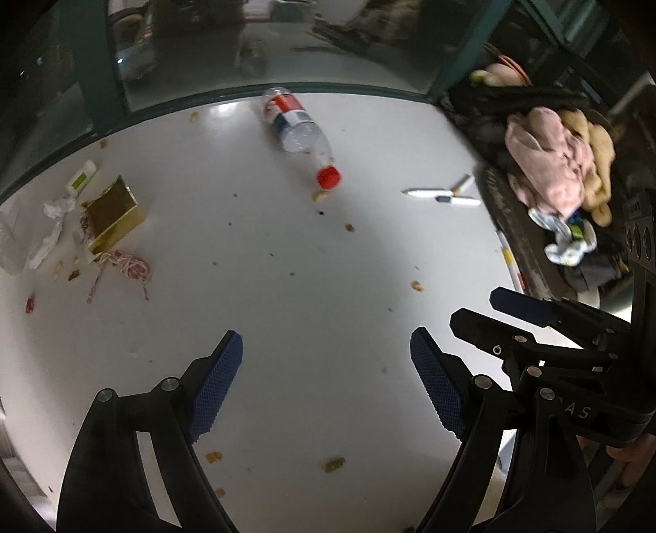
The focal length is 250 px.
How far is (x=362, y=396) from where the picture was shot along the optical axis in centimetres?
25.7

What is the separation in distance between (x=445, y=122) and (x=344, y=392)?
69.9 cm

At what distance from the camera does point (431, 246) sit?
364 mm

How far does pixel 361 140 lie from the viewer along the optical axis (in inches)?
16.66

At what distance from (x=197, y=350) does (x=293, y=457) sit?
0.16 m

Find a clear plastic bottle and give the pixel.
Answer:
(297, 131)

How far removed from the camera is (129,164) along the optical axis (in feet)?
0.96

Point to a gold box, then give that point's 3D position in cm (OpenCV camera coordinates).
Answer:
(112, 215), at (-26.8, -6.3, 22.6)

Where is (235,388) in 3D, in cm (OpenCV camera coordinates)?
(-9.5, 12.7, 22.9)

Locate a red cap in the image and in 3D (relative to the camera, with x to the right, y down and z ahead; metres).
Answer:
[329, 178], at (0.004, -0.115, 0.316)

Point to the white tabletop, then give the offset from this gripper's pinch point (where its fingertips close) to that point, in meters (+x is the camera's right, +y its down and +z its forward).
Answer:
(295, 288), offset (-0.035, -0.010, 0.158)

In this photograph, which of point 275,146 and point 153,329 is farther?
point 275,146

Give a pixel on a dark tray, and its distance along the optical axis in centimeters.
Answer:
(516, 229), 40.4 centimeters

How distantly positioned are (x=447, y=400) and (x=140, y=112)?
1.907 feet

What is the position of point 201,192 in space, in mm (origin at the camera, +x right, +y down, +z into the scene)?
(-172, -102, 306)

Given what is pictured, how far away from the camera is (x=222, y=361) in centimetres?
8.9

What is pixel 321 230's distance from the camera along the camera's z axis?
1.071 feet

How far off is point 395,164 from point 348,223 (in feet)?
0.58

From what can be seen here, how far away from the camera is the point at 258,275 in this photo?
0.28 meters

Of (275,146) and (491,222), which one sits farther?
(491,222)

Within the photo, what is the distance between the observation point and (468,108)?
50.3cm

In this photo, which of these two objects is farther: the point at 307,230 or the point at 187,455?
the point at 307,230
